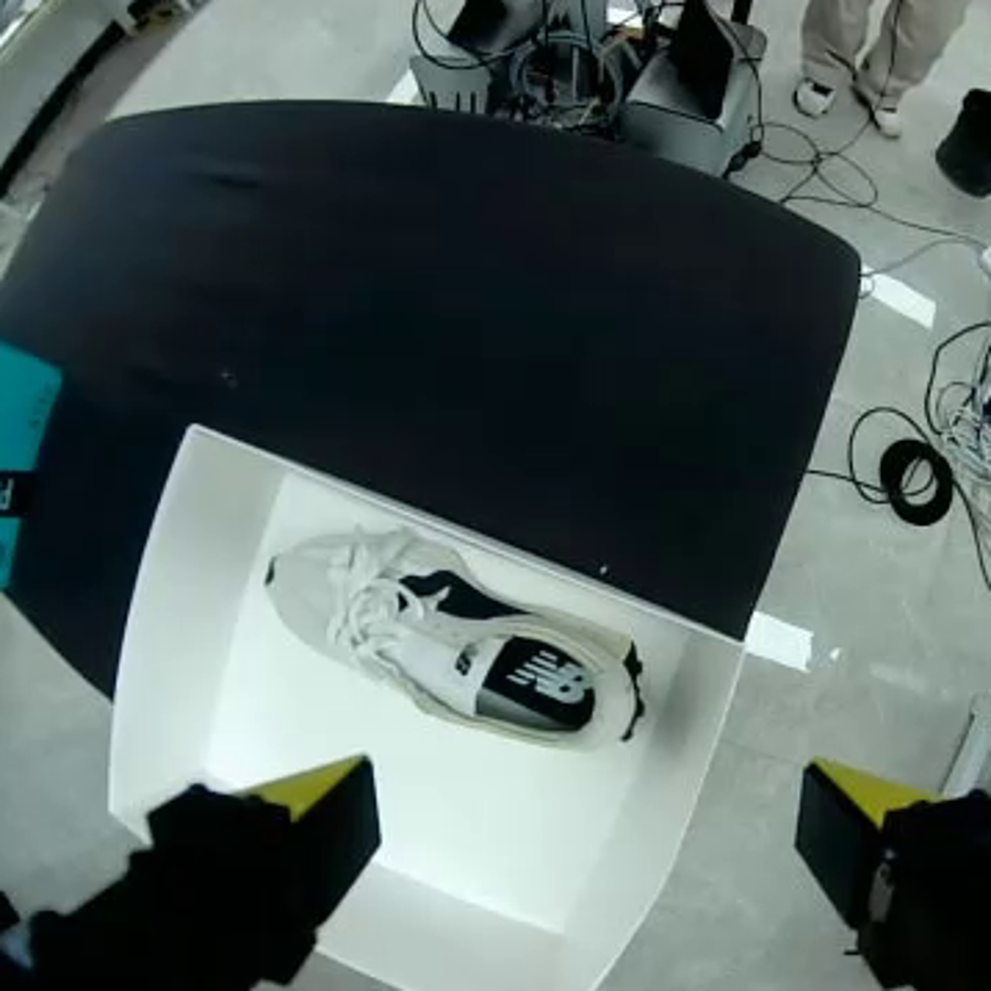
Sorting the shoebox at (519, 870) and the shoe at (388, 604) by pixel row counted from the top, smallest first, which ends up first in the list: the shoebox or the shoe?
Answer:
the shoe
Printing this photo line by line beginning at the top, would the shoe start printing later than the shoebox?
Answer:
no
